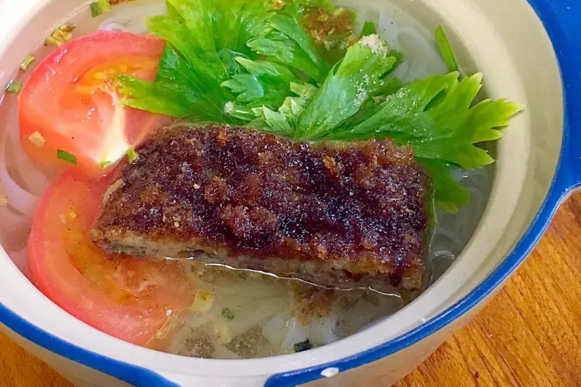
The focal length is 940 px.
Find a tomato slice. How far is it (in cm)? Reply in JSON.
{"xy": [98, 271], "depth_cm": 24.1}
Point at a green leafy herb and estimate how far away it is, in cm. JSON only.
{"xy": [310, 76], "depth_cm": 26.1}
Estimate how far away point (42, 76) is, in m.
0.26
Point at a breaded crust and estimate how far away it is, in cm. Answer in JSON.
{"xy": [274, 204], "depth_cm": 23.4}
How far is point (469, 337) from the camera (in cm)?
24.0
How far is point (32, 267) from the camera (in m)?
0.23
